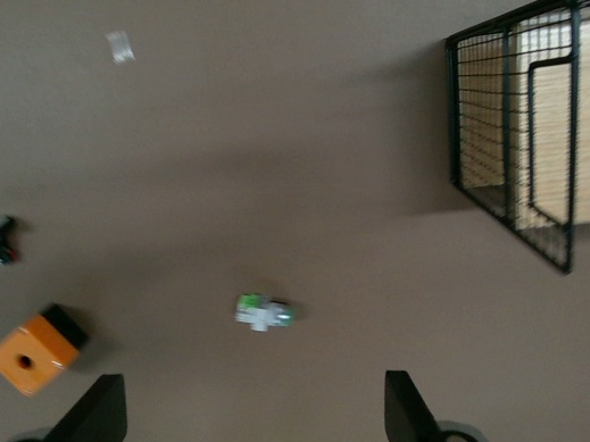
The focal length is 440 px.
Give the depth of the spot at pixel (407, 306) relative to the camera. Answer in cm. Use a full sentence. The spot at pixel (407, 306) lies at roughly 55 centimeters from the camera.
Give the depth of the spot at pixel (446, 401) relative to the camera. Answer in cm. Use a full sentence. The spot at pixel (446, 401) lies at roughly 59 centimeters from the camera.
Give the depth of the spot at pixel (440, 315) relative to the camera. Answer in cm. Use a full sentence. The spot at pixel (440, 315) lies at roughly 55 centimeters from the camera.
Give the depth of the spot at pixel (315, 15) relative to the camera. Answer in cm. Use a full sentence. The spot at pixel (315, 15) lies at roughly 45 centimeters from the camera.
